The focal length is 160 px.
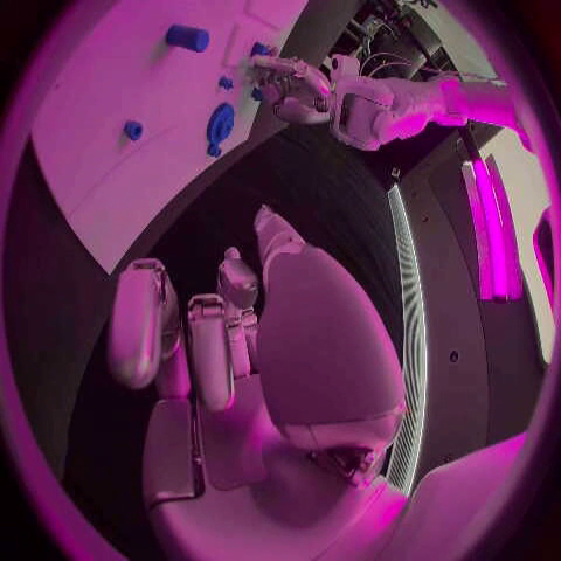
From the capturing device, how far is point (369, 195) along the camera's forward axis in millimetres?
1627

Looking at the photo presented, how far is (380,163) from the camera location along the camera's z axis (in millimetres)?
2095

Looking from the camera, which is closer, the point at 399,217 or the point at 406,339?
the point at 406,339

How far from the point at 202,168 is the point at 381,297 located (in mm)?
1349

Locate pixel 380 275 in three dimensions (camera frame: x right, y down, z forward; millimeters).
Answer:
(906, -35, 1195)

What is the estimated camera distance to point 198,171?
0.246 m

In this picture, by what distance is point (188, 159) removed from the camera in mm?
201

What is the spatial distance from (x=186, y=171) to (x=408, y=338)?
170.2 centimetres

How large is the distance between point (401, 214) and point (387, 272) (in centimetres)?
117.5

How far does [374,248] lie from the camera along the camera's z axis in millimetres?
1272

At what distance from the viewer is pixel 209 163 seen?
267 millimetres

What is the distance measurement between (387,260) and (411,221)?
88.9cm

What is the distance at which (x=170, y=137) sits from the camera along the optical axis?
0.138 m

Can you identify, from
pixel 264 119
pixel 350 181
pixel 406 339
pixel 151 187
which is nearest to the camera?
pixel 151 187

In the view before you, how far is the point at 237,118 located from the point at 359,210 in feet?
4.607

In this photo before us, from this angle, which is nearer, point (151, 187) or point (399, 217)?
point (151, 187)

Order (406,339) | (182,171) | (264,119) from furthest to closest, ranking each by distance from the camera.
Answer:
(406,339) > (264,119) > (182,171)

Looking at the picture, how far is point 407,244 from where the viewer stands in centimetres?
152.4

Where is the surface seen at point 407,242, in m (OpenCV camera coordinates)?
(1.629, -0.374, 1.536)

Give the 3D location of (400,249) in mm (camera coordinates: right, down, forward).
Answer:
(1532, -303, 1576)

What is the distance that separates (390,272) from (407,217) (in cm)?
101.2

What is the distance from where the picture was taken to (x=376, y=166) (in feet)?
7.037

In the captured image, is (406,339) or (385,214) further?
(385,214)
